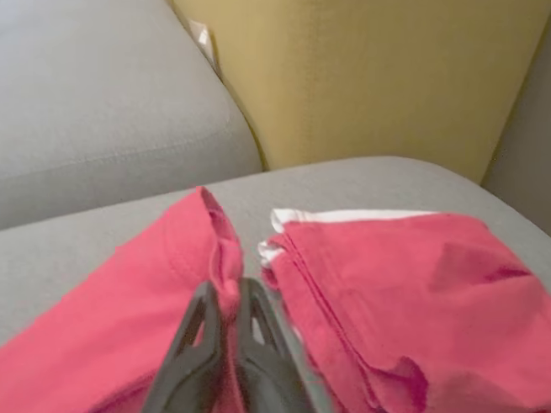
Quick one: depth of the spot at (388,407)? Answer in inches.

~6.6 in.

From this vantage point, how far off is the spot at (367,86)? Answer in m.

~0.476 m.

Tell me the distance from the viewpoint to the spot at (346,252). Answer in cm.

~22.9 cm.

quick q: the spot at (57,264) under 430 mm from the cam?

Yes.

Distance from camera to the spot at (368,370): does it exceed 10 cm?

Yes.

